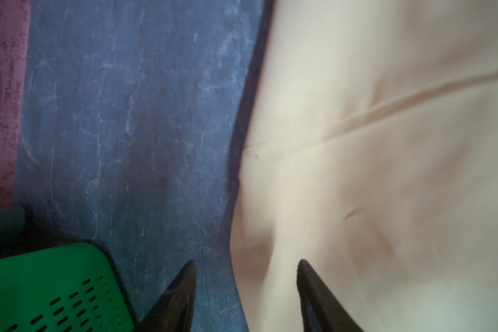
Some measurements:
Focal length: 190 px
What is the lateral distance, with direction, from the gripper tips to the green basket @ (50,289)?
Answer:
Left by 14.8 centimeters
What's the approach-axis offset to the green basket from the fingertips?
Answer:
2.3 centimeters
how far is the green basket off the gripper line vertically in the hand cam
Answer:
Down by 5.4 centimeters
